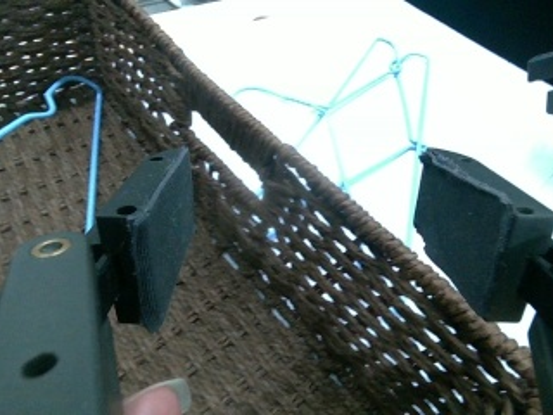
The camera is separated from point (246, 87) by 40cm.
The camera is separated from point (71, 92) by 34cm.
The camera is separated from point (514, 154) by 41cm.
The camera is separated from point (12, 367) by 5cm.
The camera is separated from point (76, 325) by 6cm.
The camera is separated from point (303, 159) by 18cm.
